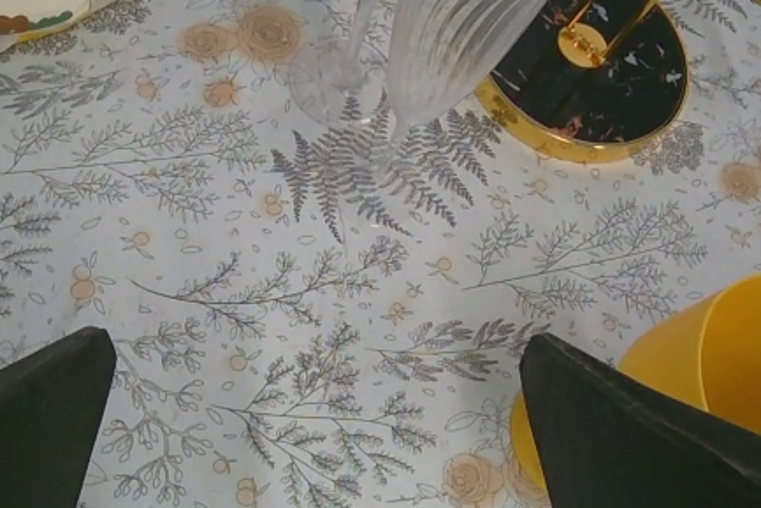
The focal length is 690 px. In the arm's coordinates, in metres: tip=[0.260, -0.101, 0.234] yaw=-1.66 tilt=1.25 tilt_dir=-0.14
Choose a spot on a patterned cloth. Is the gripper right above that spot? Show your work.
Patterned cloth: pixel (308, 496)
Where the gripper would land: (249, 448)
Gap right in the image ~ 0.032 m
Gap up in the image ~ -0.024 m
Image right, in the arm's axes = (cos(yaw), sin(yaw)) = (cos(-1.66), sin(-1.66)) = (-0.089, -0.996)
Image up, in the arm's axes = (-sin(yaw), cos(yaw)) = (0.996, -0.089)
Move = gap right * image right + gap up * image up = 0.032 * (-0.089, -0.996) + (-0.024) * (0.996, -0.089) = (-0.027, -0.030) m
New position = tip + move = (0.260, -0.101) + (-0.027, -0.030) = (0.233, -0.131) m
Distance to move = sqrt((-0.027)**2 + (-0.030)**2) = 0.040 m
Lined up (within 0.02 m)? 0.040 >= 0.02, so no
